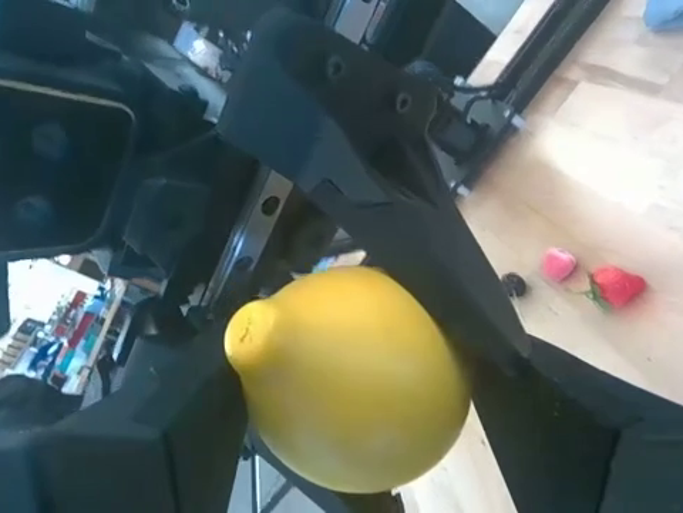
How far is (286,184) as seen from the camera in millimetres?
136

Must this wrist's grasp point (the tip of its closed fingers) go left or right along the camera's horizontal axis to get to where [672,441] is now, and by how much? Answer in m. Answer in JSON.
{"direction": "right", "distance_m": 0.028}

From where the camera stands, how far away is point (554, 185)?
49.4 centimetres

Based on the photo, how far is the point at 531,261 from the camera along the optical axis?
0.472 m

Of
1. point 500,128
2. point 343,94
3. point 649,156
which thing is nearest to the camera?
point 343,94

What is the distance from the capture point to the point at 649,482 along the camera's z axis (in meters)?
0.053

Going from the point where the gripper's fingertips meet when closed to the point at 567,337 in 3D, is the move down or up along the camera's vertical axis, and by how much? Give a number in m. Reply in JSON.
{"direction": "down", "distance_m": 0.050}

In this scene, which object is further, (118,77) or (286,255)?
(286,255)

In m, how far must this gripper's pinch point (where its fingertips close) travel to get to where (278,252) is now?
0.057

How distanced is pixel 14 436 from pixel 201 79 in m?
0.128

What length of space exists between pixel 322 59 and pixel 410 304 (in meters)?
0.059

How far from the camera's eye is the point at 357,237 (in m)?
0.096

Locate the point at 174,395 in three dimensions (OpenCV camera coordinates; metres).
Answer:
(-0.024, 0.020, 0.065)

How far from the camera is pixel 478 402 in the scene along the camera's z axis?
3.78 inches

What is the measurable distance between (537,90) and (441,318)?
59.6cm

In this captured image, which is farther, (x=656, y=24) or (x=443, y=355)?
(x=656, y=24)

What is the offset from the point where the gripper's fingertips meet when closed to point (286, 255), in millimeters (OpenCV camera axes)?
(-26, -19, 48)

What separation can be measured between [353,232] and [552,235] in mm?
423

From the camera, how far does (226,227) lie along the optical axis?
0.138 m

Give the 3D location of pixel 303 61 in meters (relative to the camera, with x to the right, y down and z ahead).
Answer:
(-0.008, -0.043, 0.101)

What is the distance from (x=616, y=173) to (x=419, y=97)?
15.17 inches

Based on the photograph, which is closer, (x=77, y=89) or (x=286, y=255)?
(x=77, y=89)

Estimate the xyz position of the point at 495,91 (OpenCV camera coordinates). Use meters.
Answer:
(0.213, -0.227, 0.641)

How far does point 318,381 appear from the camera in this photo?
0.275 feet

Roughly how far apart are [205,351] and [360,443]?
3.3cm

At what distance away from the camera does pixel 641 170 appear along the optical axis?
41.3 cm

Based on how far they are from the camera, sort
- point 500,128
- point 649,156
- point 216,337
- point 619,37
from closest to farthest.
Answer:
point 216,337, point 649,156, point 619,37, point 500,128
